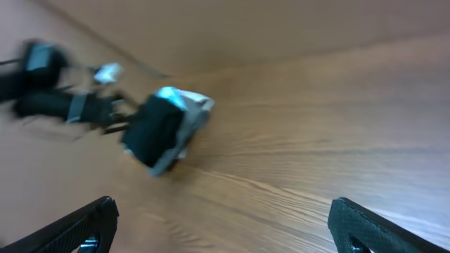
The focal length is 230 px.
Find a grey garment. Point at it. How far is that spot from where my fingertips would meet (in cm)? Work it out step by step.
Where the fingertips would meet: at (222, 209), depth ≈ 9.5 cm
Grey garment: at (195, 114), depth ≈ 70.7 cm
Forward = object depth - fingertip depth = 70.7 - 9.5 = 61.2 cm
Right of the fingertips ≈ -8.4 cm
Down from the fingertips ≈ -6.7 cm
Distance = √(forward² + right² + down²) = √(61.2² + (-8.4)² + (-6.7)²) = 62.1 cm
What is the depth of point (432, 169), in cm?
36.3
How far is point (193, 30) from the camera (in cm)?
68.6
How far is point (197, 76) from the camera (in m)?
0.92
